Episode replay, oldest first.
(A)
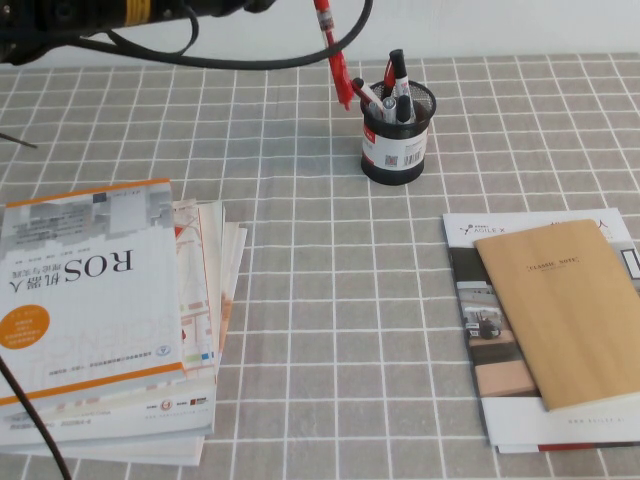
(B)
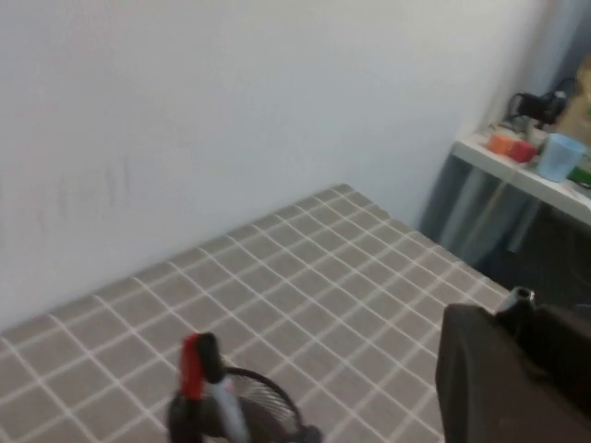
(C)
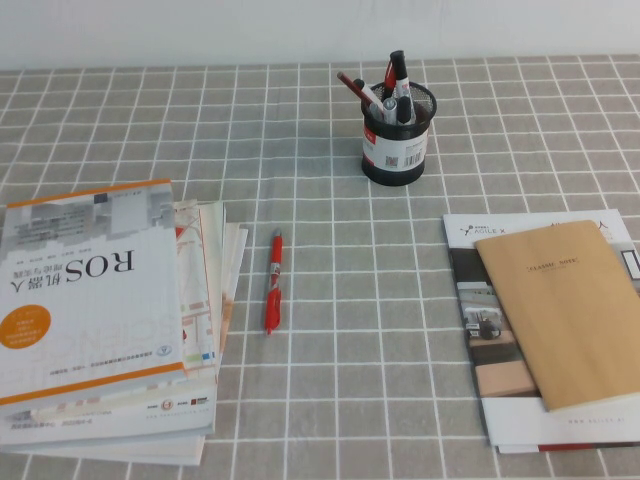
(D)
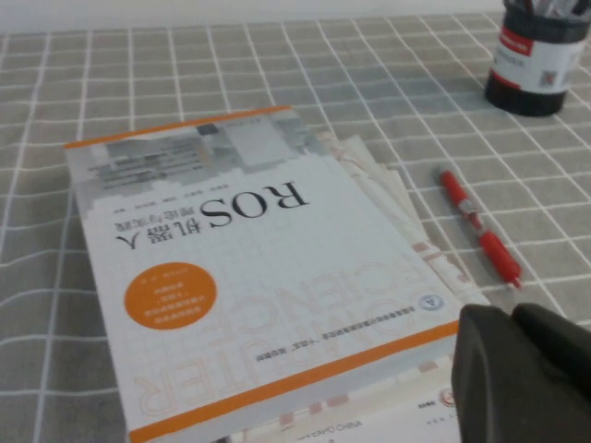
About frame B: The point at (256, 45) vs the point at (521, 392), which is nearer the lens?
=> point at (521, 392)
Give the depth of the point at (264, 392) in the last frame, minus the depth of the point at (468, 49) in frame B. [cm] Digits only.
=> -72.6
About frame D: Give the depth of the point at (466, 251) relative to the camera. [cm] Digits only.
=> 42.3
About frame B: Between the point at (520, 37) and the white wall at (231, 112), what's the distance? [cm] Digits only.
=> 84.3
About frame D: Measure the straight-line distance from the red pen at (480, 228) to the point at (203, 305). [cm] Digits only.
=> 23.8
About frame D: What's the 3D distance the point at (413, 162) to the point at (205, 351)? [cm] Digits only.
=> 30.0
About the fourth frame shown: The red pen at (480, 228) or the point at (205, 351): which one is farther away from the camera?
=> red pen at (480, 228)
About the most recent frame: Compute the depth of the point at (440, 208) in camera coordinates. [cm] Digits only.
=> 46.1
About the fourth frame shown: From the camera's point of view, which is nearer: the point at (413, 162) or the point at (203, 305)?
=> point at (203, 305)
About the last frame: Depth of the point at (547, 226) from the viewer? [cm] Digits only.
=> 44.7
